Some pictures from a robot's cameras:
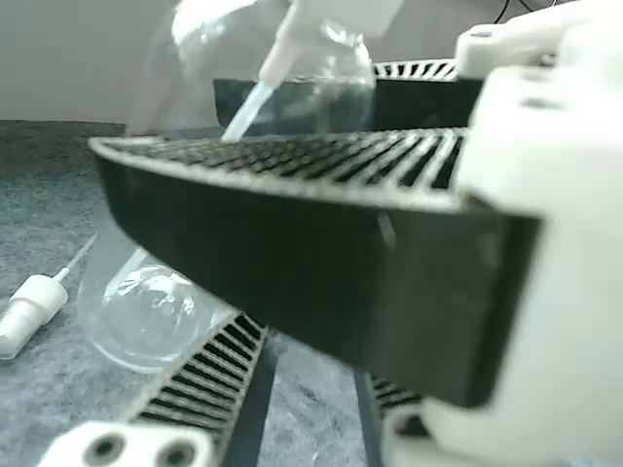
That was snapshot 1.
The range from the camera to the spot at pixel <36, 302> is 8.9 inches.
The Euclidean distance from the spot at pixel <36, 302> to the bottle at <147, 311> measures 2.4 inches.
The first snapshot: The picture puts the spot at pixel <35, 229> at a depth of 11.7 inches.
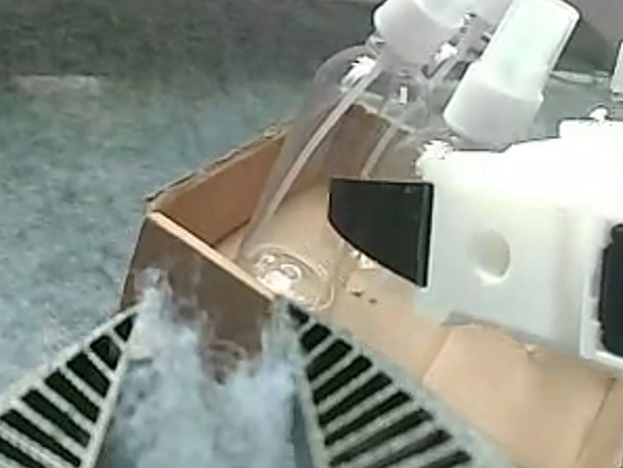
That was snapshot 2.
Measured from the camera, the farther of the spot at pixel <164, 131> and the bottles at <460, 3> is the spot at pixel <164, 131>.
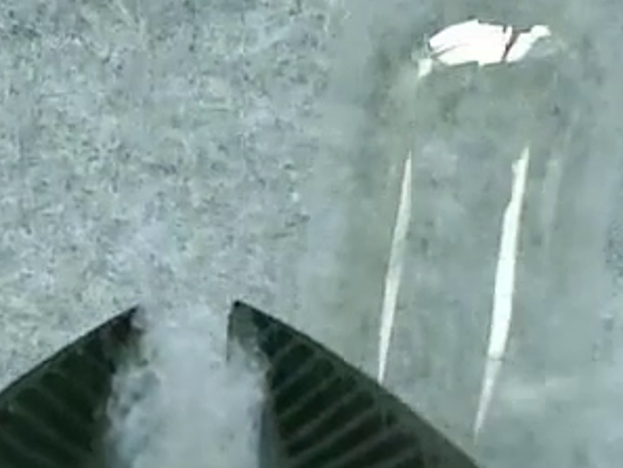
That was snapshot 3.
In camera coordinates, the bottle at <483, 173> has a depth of 6.4 inches.
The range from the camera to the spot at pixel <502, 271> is 6.5 inches.
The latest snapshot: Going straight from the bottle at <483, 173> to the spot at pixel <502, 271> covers 0.7 inches.
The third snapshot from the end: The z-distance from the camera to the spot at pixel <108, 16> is 15.2 inches.
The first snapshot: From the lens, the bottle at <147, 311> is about 10.6 inches away.
